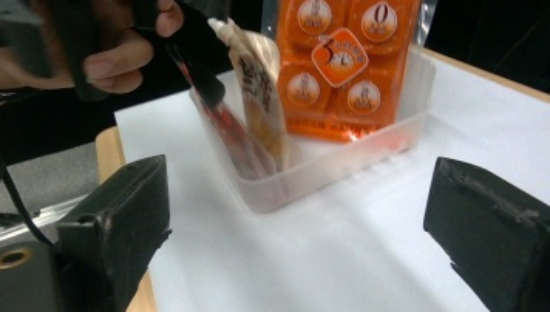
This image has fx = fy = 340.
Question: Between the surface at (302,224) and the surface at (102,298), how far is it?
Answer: The real-world distance between the surface at (102,298) and the surface at (302,224) is approximately 26.4 centimeters.

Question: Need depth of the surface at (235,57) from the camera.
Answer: Relative to the camera, the surface at (235,57) sits at a depth of 29.1 centimeters.

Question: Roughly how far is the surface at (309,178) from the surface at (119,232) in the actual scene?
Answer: From the surface at (309,178) to the surface at (119,232) it is 26.9 centimeters.

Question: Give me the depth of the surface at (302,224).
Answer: In this image, the depth of the surface at (302,224) is roughly 31.8 centimeters.

